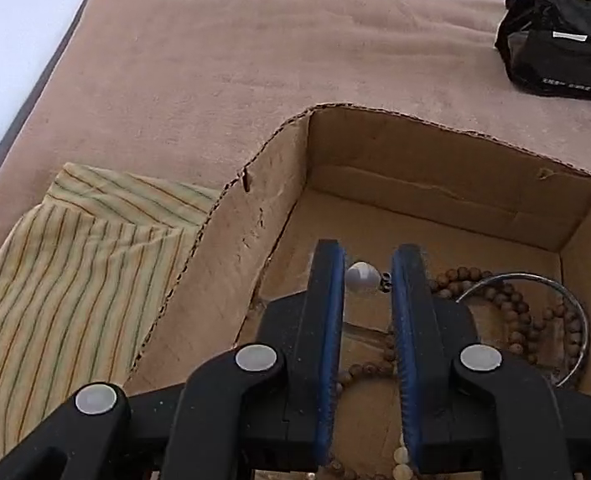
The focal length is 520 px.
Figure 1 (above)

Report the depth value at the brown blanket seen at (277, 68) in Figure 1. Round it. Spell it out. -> thirty-nine centimetres
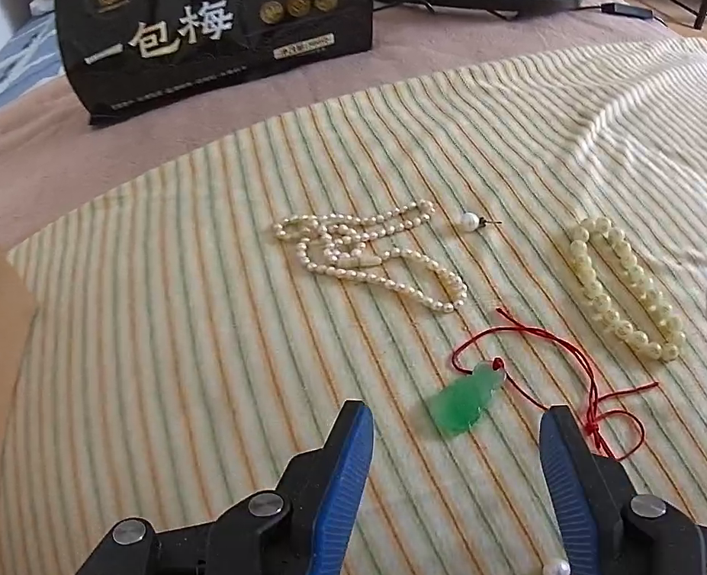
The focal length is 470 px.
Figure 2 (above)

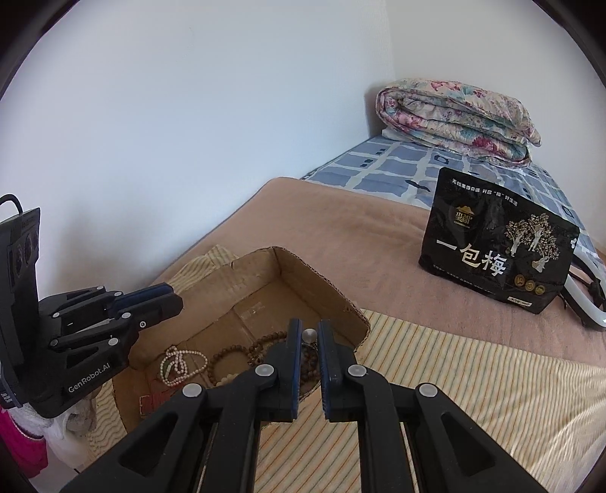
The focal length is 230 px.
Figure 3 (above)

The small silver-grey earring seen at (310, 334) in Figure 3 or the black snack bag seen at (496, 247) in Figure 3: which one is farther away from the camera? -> the black snack bag
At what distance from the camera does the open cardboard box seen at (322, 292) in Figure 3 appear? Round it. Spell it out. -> twenty-five centimetres
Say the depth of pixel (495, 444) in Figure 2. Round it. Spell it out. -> fifteen centimetres
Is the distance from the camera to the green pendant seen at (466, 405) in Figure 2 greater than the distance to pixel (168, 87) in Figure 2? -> no
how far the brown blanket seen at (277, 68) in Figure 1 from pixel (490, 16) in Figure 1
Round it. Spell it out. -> twenty-three centimetres
